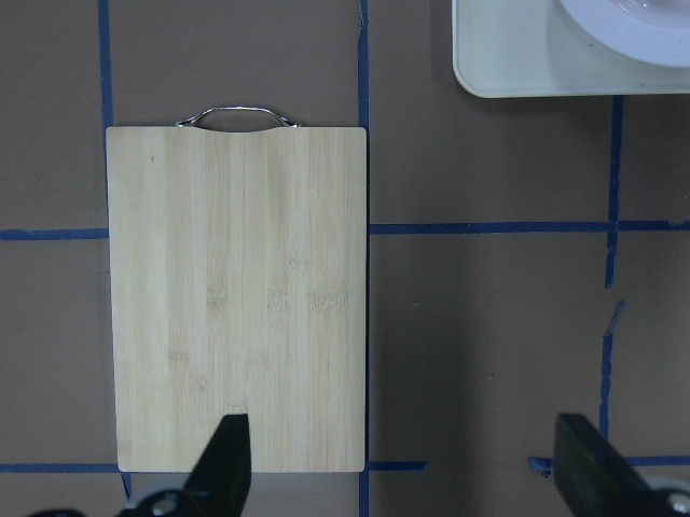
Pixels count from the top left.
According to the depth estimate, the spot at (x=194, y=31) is 18.4 inches from the camera.
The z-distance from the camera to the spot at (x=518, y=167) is 18.8 inches.
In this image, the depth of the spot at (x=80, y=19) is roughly 18.4 inches.
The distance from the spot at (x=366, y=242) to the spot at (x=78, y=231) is 11.0 inches.
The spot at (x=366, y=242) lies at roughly 18.7 inches from the camera.
